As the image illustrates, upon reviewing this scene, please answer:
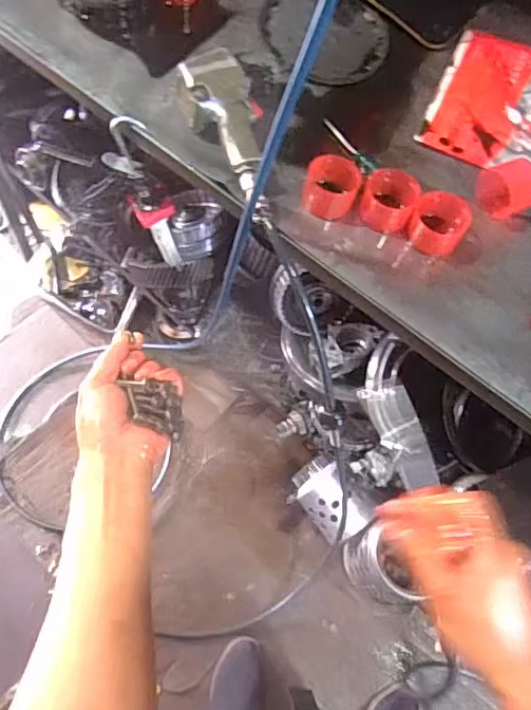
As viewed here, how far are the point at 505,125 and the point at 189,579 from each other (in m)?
1.069

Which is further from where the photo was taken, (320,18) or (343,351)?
(343,351)

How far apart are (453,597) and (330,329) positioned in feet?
1.996

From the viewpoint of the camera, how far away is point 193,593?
1290 millimetres

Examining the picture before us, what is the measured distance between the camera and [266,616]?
4.113ft

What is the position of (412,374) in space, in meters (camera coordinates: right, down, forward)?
(0.231, 0.030, 0.931)

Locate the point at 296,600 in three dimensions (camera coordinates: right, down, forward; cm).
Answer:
(6.5, 52.0, 127.4)

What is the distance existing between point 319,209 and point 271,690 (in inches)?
38.33

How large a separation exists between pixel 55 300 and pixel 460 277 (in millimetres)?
1073

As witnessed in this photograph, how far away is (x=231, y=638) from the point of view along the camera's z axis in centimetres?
125.3

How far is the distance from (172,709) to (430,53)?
130.1cm

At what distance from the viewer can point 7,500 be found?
1307mm

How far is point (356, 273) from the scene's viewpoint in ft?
2.300

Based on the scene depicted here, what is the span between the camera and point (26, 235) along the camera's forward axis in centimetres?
147.3

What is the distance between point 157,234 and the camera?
92.6 cm

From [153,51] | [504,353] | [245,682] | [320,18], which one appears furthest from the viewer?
[245,682]

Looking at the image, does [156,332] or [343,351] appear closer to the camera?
[343,351]

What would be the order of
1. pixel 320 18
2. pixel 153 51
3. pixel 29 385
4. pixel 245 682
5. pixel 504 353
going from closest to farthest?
pixel 320 18, pixel 504 353, pixel 153 51, pixel 245 682, pixel 29 385

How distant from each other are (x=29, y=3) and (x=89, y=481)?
2.624 feet

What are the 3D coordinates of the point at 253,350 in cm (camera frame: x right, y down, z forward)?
(-2.3, -1.0, 115.9)

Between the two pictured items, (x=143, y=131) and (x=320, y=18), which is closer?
(x=320, y=18)

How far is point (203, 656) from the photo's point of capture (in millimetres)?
1255

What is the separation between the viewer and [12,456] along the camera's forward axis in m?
1.342
